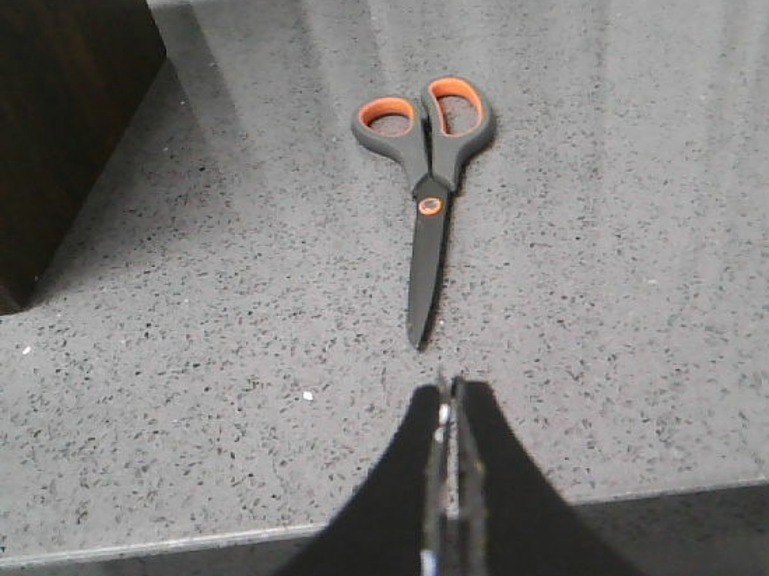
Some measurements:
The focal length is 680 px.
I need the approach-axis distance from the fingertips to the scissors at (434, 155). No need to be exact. approx. 25cm
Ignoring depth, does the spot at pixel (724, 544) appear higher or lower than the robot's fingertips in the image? lower
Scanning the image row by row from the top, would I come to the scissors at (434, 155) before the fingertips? yes
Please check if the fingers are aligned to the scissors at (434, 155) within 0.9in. yes
